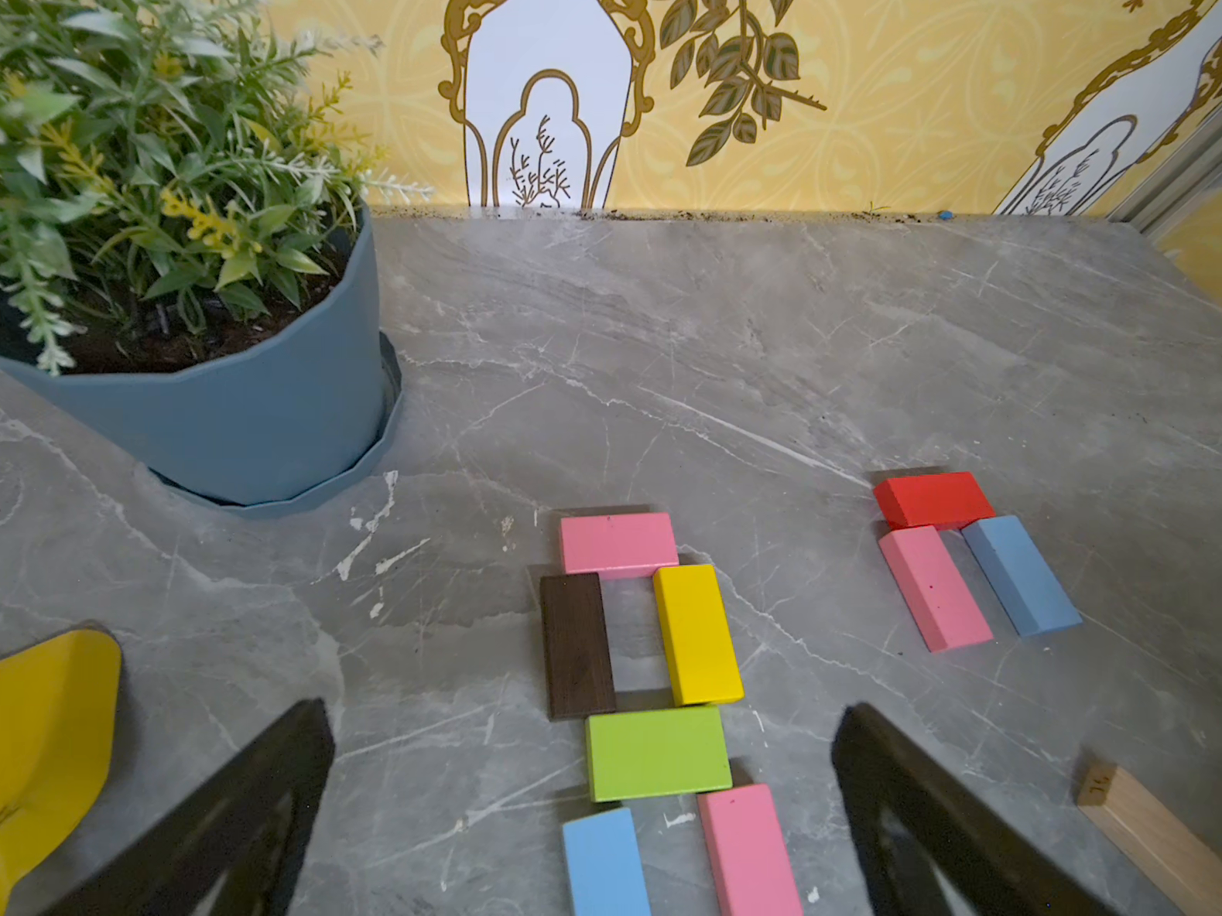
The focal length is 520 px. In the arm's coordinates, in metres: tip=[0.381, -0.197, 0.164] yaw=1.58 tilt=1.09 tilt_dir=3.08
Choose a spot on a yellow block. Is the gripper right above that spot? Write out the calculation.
Yellow block: at (689, 604)
Where the gripper would land: (524, 784)
Offset right in the picture ≈ 0.078 m
Offset up in the picture ≈ 0.070 m
Picture right, in the arm's axes = (cos(yaw), sin(yaw)) = (cos(1.58), sin(1.58)) = (-0.009, 1.000)
Picture up, in the arm's axes = (-sin(yaw), cos(yaw)) = (-1.000, -0.009)
Move = offset right × picture right + offset up × picture up = 0.078 × (-0.009, 1.000) + 0.070 × (-1.000, -0.009) = (-0.071, 0.077) m
Goal = tip + move = (0.381, -0.197) + (-0.071, 0.077) = (0.310, -0.120) m
Distance to move = √((-0.071)² + 0.077²) = 0.105 m
Lined up (within 0.02 m)? 0.105 ≥ 0.02, so no
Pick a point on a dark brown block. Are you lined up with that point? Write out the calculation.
Dark brown block: at (576, 643)
Where the gripper would land: (524, 784)
Offset right in the picture ≈ 0.021 m
Offset up in the picture ≈ 0.052 m
Picture right, in the arm's axes = (cos(yaw), sin(yaw)) = (cos(1.58), sin(1.58)) = (-0.009, 1.000)
Picture up, in the arm's axes = (-sin(yaw), cos(yaw)) = (-1.000, -0.009)
Move = offset right × picture right + offset up × picture up = 0.021 × (-0.009, 1.000) + 0.052 × (-1.000, -0.009) = (-0.052, 0.021) m
Goal = tip + move = (0.381, -0.197) + (-0.052, 0.021) = (0.329, -0.176) m
Distance to move = √((-0.052)² + 0.021²) = 0.056 m
Lined up (within 0.02 m)? 0.056 ≥ 0.02, so no
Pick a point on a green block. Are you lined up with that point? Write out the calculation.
Green block: at (658, 753)
Where the gripper would land: (524, 784)
Offset right in the picture ≈ 0.056 m
Offset up in the picture ≈ 0.009 m
Picture right, in the arm's axes = (cos(yaw), sin(yaw)) = (cos(1.58), sin(1.58)) = (-0.009, 1.000)
Picture up, in the arm's axes = (-sin(yaw), cos(yaw)) = (-1.000, -0.009)
Move = offset right × picture right + offset up × picture up = 0.056 × (-0.009, 1.000) + 0.009 × (-1.000, -0.009) = (-0.010, 0.056) m
Goal = tip + move = (0.381, -0.197) + (-0.010, 0.056) = (0.371, -0.141) m
Distance to move = √((-0.010)² + 0.056²) = 0.057 m
Lined up (within 0.02 m)? 0.057 ≥ 0.02, so no
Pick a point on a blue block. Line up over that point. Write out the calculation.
Blue block: at (1030, 592)
Where the gripper would land: (524, 784)
Offset right in the picture ≈ 0.269 m
Offset up in the picture ≈ 0.083 m
Picture right, in the arm's axes = (cos(yaw), sin(yaw)) = (cos(1.58), sin(1.58)) = (-0.009, 1.000)
Picture up, in the arm's axes = (-sin(yaw), cos(yaw)) = (-1.000, -0.009)
Move = offset right × picture right + offset up × picture up = 0.269 × (-0.009, 1.000) + 0.083 × (-1.000, -0.009) = (-0.085, 0.268) m
Goal = tip + move = (0.381, -0.197) + (-0.085, 0.268) = (0.296, 0.071) m
Distance to move = √((-0.085)² + 0.268²) = 0.281 m
Lined up to begin with (within 0.02 m)? 0.281 ≥ 0.02, so no
